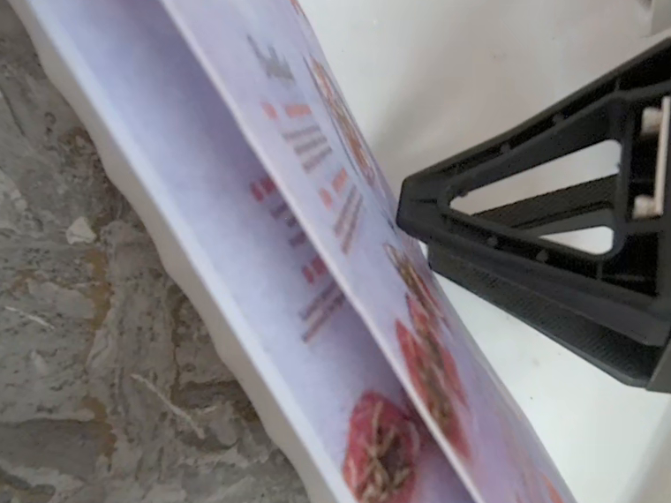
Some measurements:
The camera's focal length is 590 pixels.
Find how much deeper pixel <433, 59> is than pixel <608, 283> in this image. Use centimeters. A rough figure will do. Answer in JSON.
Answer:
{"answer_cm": 9}
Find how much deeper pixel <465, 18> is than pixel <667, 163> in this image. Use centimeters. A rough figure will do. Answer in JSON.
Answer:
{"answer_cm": 10}
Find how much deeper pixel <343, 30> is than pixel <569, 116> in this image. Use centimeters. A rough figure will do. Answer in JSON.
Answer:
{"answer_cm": 5}
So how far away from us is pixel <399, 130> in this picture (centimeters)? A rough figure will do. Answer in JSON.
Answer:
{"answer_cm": 21}
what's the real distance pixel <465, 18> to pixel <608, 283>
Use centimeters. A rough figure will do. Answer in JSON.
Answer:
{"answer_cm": 14}
